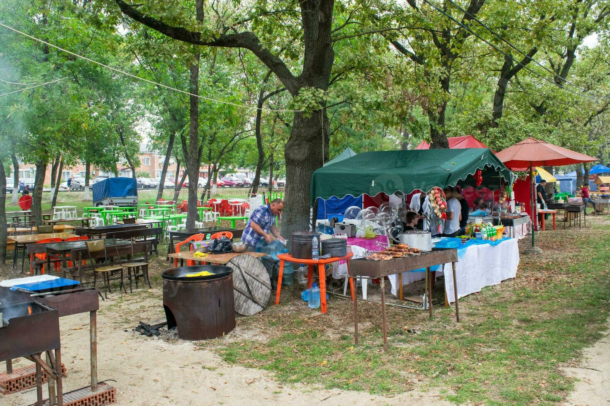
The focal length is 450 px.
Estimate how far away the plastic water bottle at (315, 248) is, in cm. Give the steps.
Edge pixels: (315, 234), (315, 259)
Actual span ~ 37.6 cm
Span in pixels = 259 - 234 = 25 px
Distance from the camera = focal length * actual span / span in pixels = 450 * 37.6 / 25 = 676.8 cm
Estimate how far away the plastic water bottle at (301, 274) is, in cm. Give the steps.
Edge pixels: (302, 264), (302, 284)
Actual span ~ 37.5 cm
Span in pixels = 284 - 264 = 20 px
Distance from the camera = focal length * actual span / span in pixels = 450 * 37.5 / 20 = 843.8 cm
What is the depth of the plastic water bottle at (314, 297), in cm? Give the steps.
Edge pixels: (314, 282), (314, 308)
Actual span ~ 41.2 cm
Span in pixels = 308 - 282 = 26 px
Distance from the camera = focal length * actual span / span in pixels = 450 * 41.2 / 26 = 713.1 cm
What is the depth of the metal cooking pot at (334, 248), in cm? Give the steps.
Edge pixels: (321, 247), (347, 247)
Actual span ~ 39.9 cm
Span in pixels = 347 - 321 = 26 px
Distance from the camera = focal length * actual span / span in pixels = 450 * 39.9 / 26 = 690.6 cm
